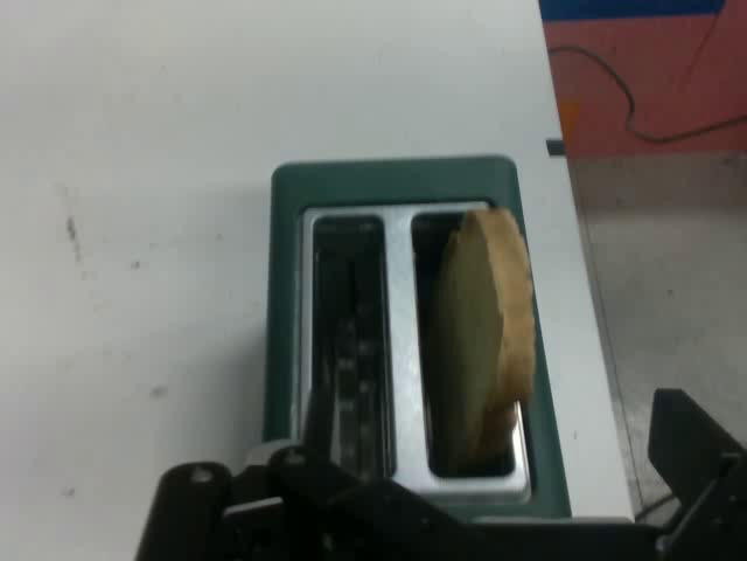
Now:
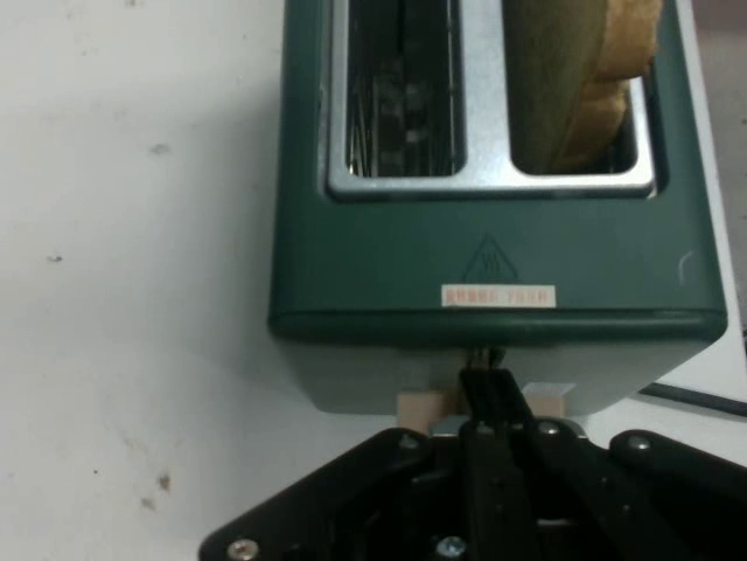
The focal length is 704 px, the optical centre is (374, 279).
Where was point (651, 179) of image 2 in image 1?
[527, 484]
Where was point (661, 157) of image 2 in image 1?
[532, 466]
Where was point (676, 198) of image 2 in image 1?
[543, 499]
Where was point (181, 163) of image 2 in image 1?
[176, 402]
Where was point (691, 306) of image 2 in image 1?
out of view
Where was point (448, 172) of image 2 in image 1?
[386, 469]
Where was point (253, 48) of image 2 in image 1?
[238, 301]
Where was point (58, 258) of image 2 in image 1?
[70, 491]
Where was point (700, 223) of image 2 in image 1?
[561, 518]
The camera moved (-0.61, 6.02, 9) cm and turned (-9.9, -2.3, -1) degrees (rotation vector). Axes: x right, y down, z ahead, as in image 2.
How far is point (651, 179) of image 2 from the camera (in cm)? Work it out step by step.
In image 1: (527, 484)
Lens distortion: small
With the camera's turn undone = (527, 484) rotated by (9.9, 2.3, 1) degrees = (549, 361)
Shift in y = 361 - 179 = 182 px
Pixels from centre = 361 - 279 = 82 px
Depth = (focal length * move down - pixels from centre * move ahead) / shift = (704 * 6.02 - 82 * 9) / 182 = (4238.08 - 738) / 182 = 3500.08 / 182 = 19.2 cm
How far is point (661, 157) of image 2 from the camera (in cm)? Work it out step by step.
In image 1: (532, 466)
Lens distortion: small
With the camera's turn undone = (532, 466) rotated by (9.9, 2.3, 1) degrees = (555, 344)
Shift in y = 344 - 157 = 187 px
Pixels from centre = 344 - 279 = 65 px
Depth = (focal length * move down - pixels from centre * move ahead) / shift = (704 * 6.02 - 65 * 9) / 187 = (4238.08 - 585) / 187 = 3653.08 / 187 = 19.5 cm
